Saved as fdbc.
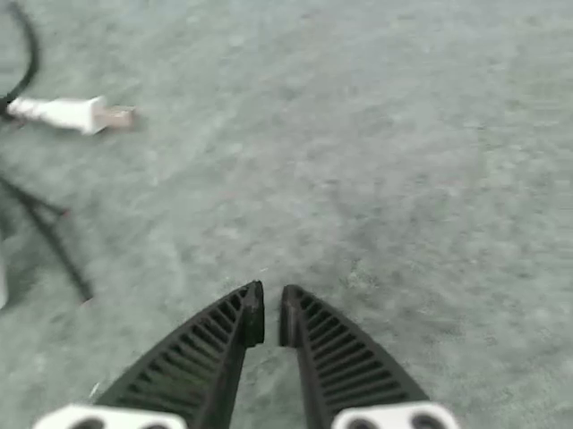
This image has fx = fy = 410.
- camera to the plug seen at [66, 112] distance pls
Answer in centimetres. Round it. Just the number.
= 20
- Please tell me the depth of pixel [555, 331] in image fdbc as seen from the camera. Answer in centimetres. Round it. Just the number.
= 19
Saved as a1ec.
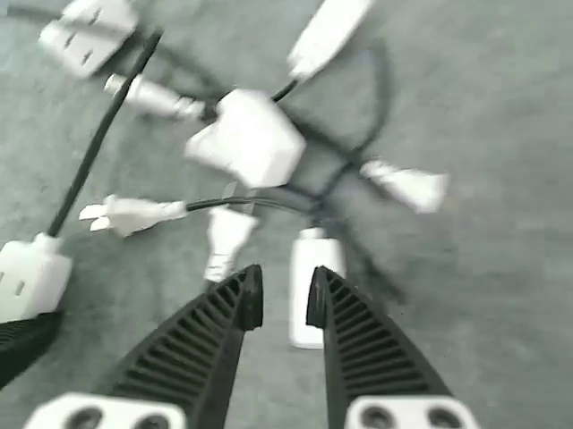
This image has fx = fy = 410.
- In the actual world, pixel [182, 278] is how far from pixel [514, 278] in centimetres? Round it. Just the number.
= 17
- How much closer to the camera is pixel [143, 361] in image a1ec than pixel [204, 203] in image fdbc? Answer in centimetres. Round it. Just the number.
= 11
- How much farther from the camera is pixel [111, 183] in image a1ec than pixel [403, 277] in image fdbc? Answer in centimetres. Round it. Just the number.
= 3
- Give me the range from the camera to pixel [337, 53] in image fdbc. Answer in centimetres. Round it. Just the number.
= 24
